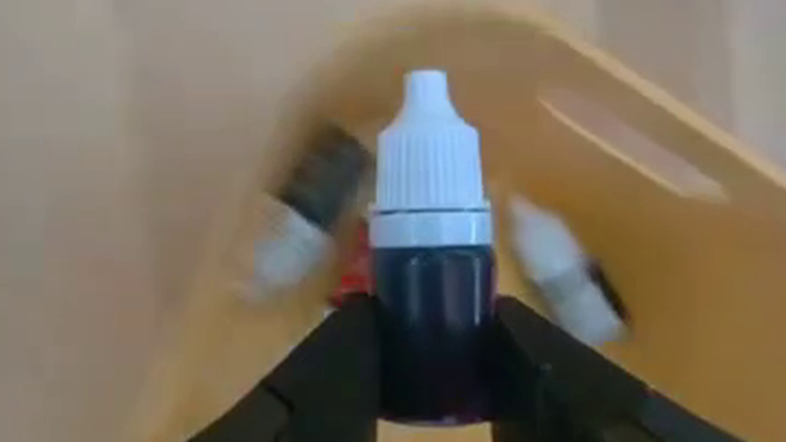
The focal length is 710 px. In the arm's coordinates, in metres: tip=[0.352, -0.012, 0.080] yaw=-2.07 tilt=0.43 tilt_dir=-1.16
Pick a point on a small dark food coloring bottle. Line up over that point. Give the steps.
Small dark food coloring bottle: at (430, 289)
Where the gripper would land: (425, 333)
Error right in the picture ≈ -0.004 m
Error up in the picture ≈ 0.008 m
Picture right, in the arm's axes = (cos(yaw), sin(yaw)) = (cos(-2.07), sin(-2.07)) = (-0.479, -0.878)
Picture up, in the arm's axes = (-sin(yaw), cos(yaw)) = (0.878, -0.479)
Move = error right * picture right + error up * picture up = -0.004 * (-0.479, -0.878) + 0.008 * (0.878, -0.479) = (0.009, 0.000) m
New position = tip + move = (0.352, -0.012) + (0.009, 0.000) = (0.361, -0.012) m
Length of the move = sqrt(0.009^2 + 0.000^2) = 0.009 m
Lined up already (within 0.02 m)? 0.009 < 0.02, so yes
